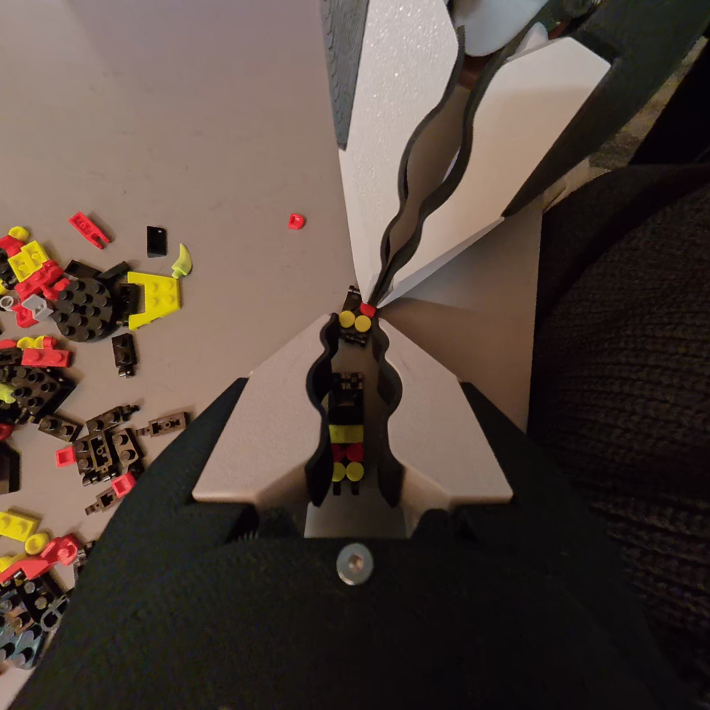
> The small black assembly @ <354, 329> and the surface at <673, 465>: which of them is farther from the lens? Reply in plain English.
The small black assembly @ <354, 329>, I'd say.
> Which one's further back, the worktop @ <191, 142> or the surface at <361, 184>? Reply in plain English.
The worktop @ <191, 142>.
> Find the distance between the surface at <425, 193> and the camera. Give it in millimeters. A rough figure will do. Reply in plain English.
The surface at <425, 193> sits about 174 millimetres away.
> State how much farther from the camera the surface at <682, 131> is than the surface at <497, 635>. Give it in millimeters. A rough figure will do. Reply in plain English.
I'd say 191 millimetres.
> Quick sanity check: the surface at <438, 222> more than 85 millimetres out from the camera?
Yes.
